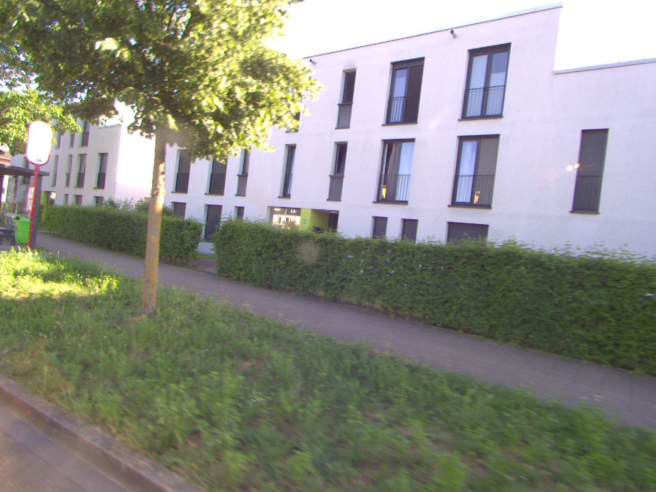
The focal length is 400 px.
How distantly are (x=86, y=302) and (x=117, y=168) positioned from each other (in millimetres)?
23556

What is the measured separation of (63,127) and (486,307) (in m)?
27.2

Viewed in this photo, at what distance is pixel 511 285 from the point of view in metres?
6.55

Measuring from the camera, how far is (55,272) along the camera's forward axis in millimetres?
9045

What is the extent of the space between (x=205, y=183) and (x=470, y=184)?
13.7 meters

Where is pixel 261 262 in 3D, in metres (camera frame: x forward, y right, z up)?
(10.35, -1.66, -0.40)

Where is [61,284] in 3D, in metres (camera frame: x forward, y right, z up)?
(8.14, -5.11, -0.72)

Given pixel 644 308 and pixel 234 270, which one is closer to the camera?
pixel 644 308

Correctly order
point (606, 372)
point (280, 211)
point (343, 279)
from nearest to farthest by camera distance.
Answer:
1. point (606, 372)
2. point (343, 279)
3. point (280, 211)

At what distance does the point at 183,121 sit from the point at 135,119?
497 mm

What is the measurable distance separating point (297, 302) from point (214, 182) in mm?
14605

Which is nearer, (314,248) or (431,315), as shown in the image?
(431,315)

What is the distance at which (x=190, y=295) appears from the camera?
781 centimetres

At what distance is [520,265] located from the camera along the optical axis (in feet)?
21.5

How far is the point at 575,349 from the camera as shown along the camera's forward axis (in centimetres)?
602

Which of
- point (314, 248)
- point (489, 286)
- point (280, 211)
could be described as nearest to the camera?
point (489, 286)

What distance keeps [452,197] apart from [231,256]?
300 inches

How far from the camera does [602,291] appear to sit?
580cm

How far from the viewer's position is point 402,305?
7.98 meters

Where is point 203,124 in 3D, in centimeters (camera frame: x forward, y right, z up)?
(487, -144, 136)

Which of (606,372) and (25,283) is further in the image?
(25,283)

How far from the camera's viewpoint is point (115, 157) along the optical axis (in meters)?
27.5

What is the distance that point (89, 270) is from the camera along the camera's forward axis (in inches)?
373
